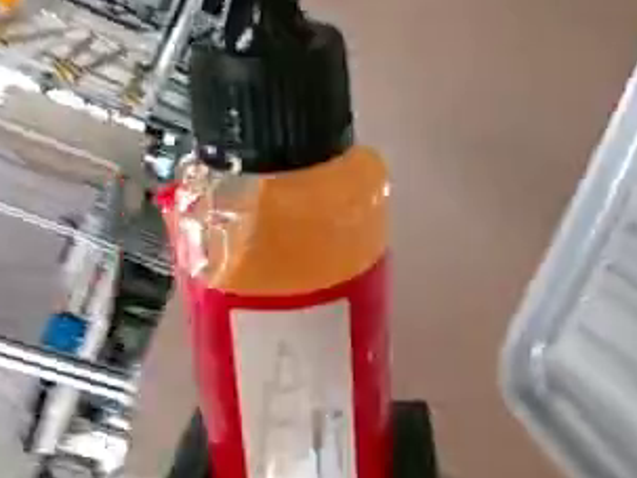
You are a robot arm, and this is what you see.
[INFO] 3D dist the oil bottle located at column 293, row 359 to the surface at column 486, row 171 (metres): 0.399
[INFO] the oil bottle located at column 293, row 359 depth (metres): 0.113
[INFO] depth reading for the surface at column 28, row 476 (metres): 0.779
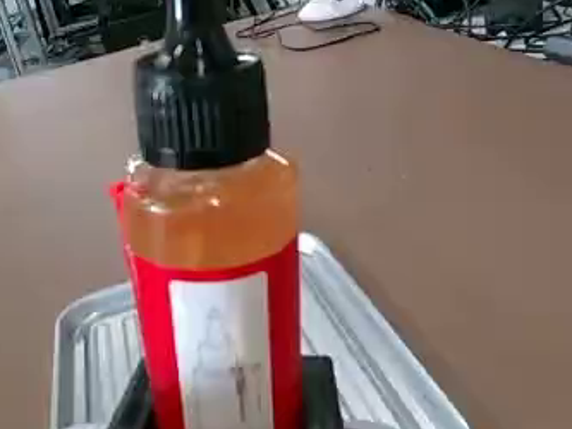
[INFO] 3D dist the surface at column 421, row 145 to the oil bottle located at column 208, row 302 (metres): 0.571
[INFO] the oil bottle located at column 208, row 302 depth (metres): 0.111
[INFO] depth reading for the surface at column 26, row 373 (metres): 0.451
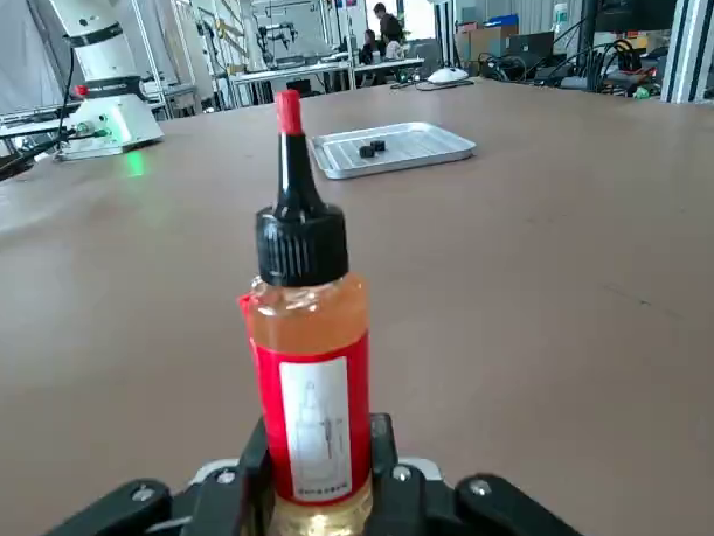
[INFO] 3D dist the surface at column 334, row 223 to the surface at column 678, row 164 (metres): 0.473
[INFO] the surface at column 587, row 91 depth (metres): 0.955
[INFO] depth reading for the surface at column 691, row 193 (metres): 0.370
